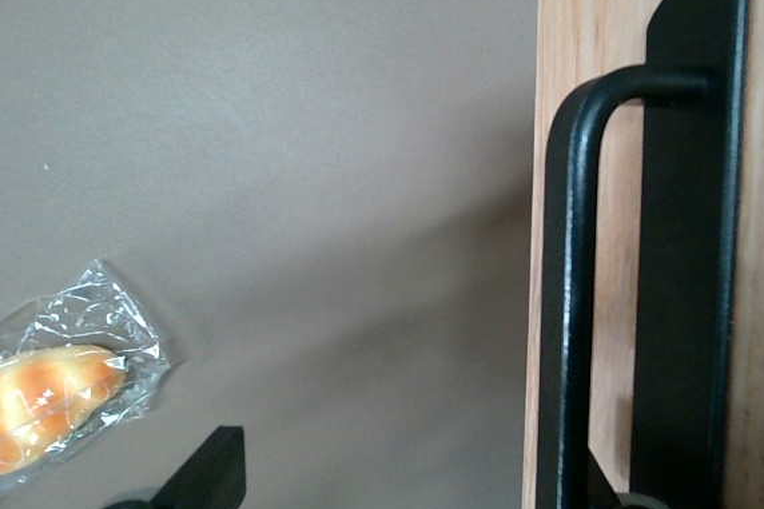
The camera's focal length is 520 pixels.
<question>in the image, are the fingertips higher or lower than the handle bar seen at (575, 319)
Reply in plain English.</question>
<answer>In the image, the fingertips appear lower than the handle bar seen at (575, 319).</answer>
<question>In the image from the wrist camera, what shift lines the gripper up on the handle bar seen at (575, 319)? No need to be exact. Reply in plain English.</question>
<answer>Centering the claw on the handle bar seen at (575, 319) means moving it 4 cm right and 5 cm up.</answer>
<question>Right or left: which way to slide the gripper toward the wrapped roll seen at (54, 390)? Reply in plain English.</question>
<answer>The wrapped roll seen at (54, 390) is positioned to the gripper's left.</answer>
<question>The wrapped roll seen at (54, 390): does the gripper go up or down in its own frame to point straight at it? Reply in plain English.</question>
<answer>In gripper coordinates, the vertical direction toward the wrapped roll seen at (54, 390) is down.</answer>
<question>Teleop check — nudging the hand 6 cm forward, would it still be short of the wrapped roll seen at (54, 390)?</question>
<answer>Yes</answer>
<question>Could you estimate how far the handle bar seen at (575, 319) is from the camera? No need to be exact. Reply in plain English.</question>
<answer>The distance from the camera to the handle bar seen at (575, 319) comes out to 10 cm.</answer>
